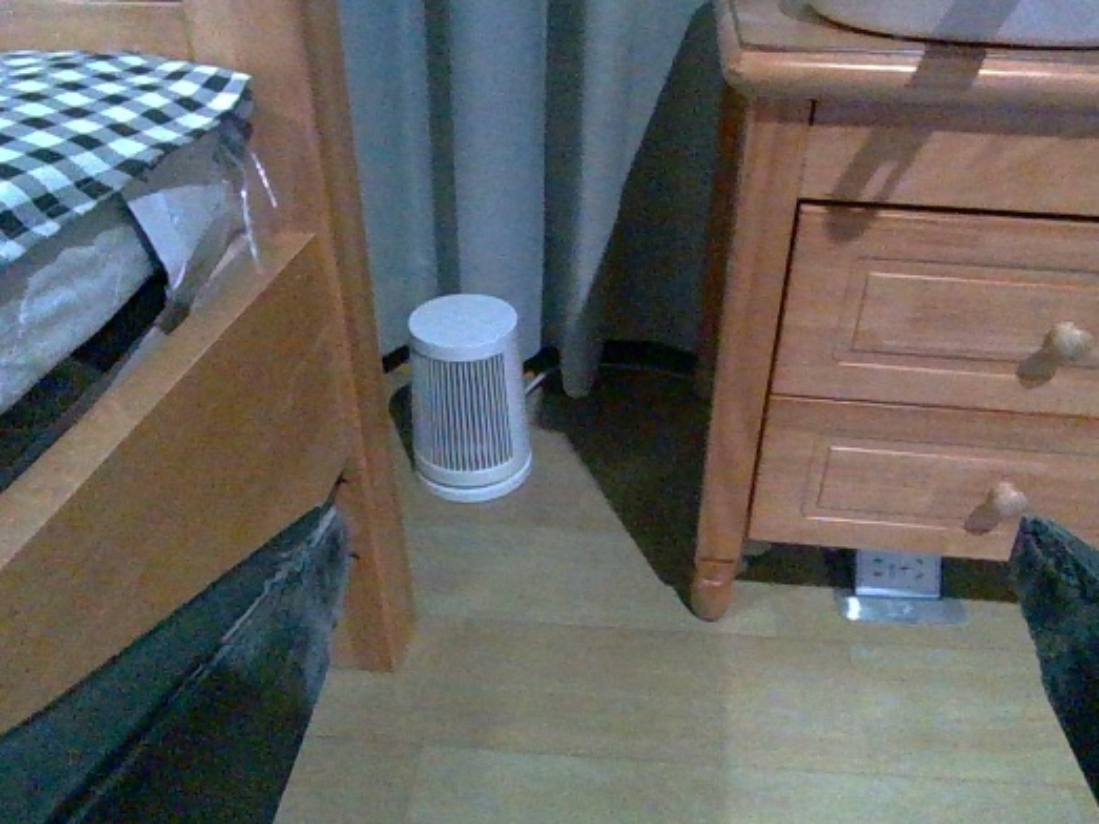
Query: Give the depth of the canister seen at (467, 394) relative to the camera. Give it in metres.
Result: 0.843
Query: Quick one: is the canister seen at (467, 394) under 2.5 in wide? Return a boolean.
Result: false
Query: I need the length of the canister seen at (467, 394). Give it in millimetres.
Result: 221
